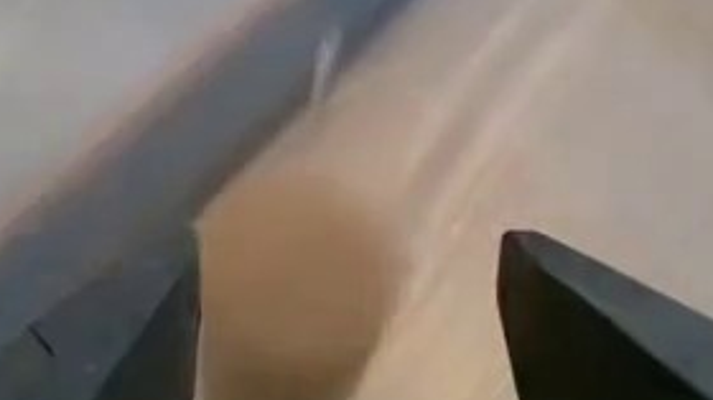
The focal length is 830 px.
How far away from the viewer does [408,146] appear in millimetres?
213

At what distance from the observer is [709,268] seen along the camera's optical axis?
20.9 cm

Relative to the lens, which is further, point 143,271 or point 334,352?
point 334,352

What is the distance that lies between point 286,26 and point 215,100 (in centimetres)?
2.6

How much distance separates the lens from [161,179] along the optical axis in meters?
0.18

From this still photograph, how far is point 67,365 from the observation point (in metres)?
0.07

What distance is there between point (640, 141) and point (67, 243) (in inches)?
5.78

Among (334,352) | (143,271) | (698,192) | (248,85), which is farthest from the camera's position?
(698,192)

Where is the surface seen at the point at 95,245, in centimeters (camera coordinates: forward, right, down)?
(17.3, -5.6, 1.0)

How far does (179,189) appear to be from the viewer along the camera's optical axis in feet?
0.61

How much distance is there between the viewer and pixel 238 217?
0.409 ft

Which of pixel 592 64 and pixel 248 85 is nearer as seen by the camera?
pixel 248 85

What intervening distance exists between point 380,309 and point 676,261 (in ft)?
0.37

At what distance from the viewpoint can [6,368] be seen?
2.63 inches

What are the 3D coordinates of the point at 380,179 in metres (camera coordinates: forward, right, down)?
(0.206, 0.005, -0.005)

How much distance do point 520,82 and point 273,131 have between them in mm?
70

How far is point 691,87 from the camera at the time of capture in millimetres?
236
